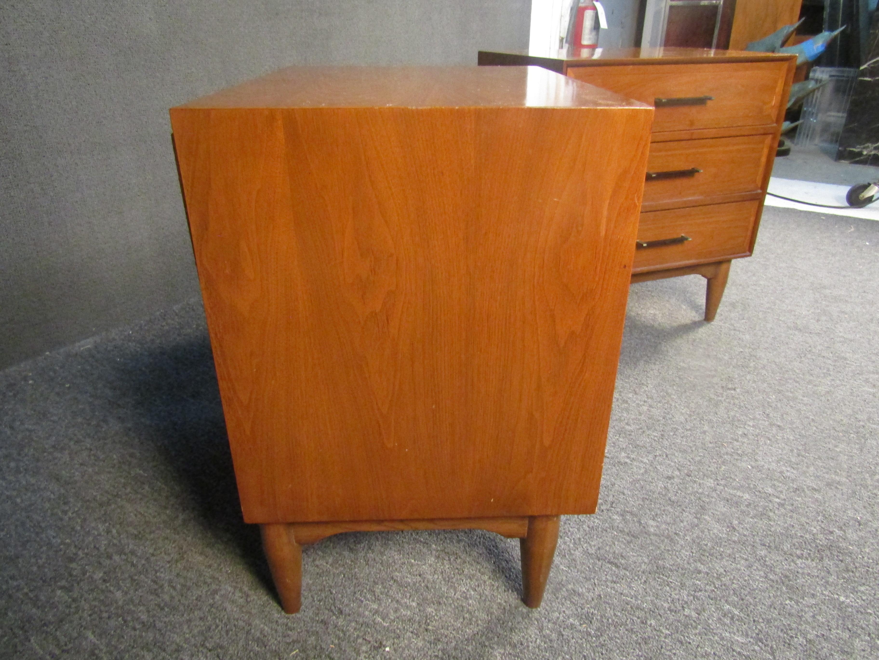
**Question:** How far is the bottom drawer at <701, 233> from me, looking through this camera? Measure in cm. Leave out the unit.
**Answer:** 188.0

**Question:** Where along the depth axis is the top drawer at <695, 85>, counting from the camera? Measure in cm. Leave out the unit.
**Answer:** 171.4

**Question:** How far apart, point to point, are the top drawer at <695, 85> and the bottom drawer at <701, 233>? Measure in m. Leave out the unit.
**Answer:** 0.346

